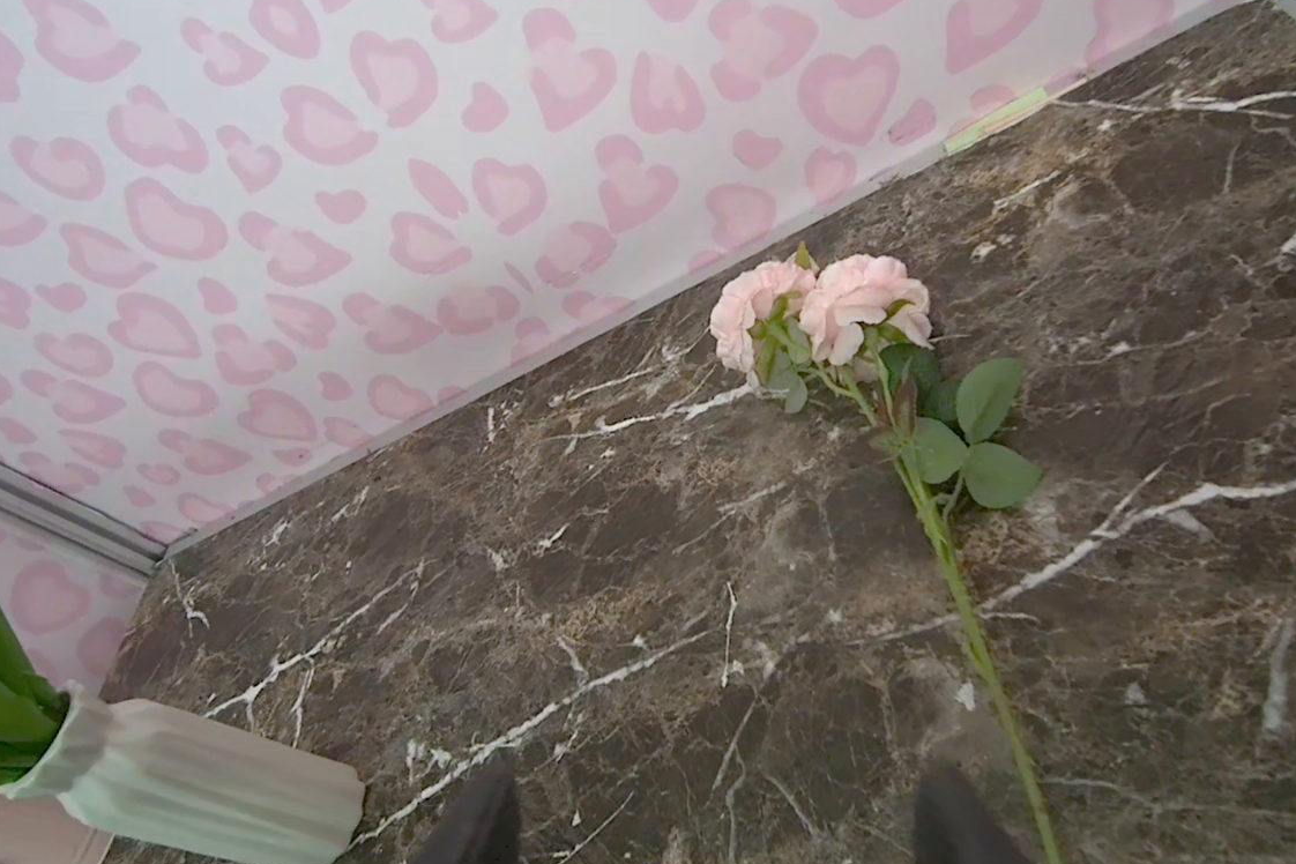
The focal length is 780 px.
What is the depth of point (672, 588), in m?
0.472
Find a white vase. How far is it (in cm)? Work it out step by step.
Pixel: (157, 774)
Endpoints: (51, 743), (353, 832)
Apparent span = √((353 − 51)² + (832 − 743)²) = 315 px
True span ≈ 17.8 cm
Depth = focal length × true span ÷ apparent span = 780 × 17.8 ÷ 315 = 44.1 cm
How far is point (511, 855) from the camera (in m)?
0.096
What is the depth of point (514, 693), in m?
0.489
